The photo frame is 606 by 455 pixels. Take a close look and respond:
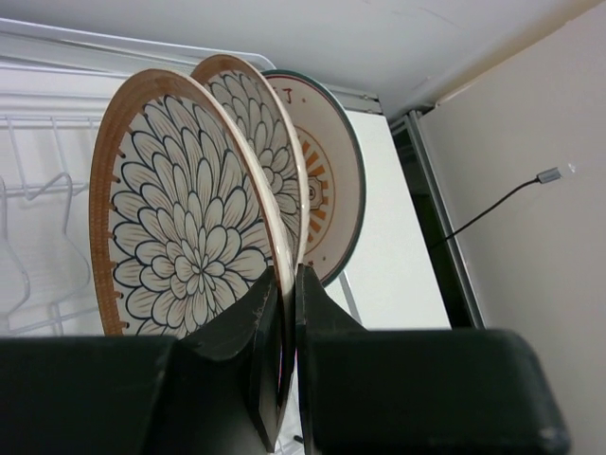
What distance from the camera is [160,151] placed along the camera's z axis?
0.206 m

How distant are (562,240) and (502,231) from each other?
10.7 cm

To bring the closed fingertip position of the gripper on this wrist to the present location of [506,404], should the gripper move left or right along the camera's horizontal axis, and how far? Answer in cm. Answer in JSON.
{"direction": "right", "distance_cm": 2.3}

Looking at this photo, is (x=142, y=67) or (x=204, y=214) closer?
(x=204, y=214)

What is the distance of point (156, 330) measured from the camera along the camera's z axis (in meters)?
0.219

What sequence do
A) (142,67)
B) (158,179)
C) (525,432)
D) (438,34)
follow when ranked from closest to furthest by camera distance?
(525,432)
(158,179)
(142,67)
(438,34)

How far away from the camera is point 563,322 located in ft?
2.247

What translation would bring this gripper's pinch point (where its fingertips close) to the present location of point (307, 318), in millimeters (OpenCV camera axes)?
(7, 3, -61)

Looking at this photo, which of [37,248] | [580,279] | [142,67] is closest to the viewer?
[37,248]

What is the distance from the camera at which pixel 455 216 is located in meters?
0.826

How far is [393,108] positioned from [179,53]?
1.765 feet

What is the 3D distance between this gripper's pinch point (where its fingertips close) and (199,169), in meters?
0.081

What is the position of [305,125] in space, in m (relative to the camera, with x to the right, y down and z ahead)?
(-0.001, -0.087, 0.314)

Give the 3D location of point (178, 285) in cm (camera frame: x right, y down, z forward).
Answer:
(-7.3, 3.3, 21.0)

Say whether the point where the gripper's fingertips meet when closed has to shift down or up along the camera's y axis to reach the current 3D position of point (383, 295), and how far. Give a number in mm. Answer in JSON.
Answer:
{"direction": "down", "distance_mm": 79}

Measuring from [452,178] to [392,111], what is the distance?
20.8 centimetres

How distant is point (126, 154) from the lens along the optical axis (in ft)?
0.720

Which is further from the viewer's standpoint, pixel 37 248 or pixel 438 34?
pixel 438 34

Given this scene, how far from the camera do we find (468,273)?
2.648 feet

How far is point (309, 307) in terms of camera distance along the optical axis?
0.097 meters

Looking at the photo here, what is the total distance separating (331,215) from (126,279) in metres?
0.158

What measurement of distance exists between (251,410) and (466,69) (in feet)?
2.767

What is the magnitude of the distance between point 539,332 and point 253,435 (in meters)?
0.814

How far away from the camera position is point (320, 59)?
0.581 meters

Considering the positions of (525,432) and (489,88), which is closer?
(525,432)

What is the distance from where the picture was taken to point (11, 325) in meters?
0.281

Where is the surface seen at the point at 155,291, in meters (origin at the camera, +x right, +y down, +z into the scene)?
(-0.090, 0.038, 0.220)
